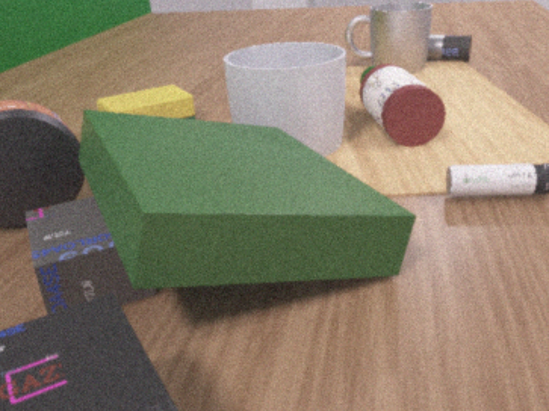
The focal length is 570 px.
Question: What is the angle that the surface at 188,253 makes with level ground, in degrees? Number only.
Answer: 90

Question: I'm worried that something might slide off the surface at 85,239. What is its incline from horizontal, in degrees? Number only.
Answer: 0

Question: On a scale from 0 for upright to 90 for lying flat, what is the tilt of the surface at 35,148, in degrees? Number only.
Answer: 0

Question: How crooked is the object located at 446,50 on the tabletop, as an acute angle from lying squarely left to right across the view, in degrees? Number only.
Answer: 24

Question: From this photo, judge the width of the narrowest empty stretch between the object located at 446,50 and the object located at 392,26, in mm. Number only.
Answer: 8

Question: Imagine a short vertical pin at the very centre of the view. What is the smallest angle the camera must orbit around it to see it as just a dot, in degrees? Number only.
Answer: 63

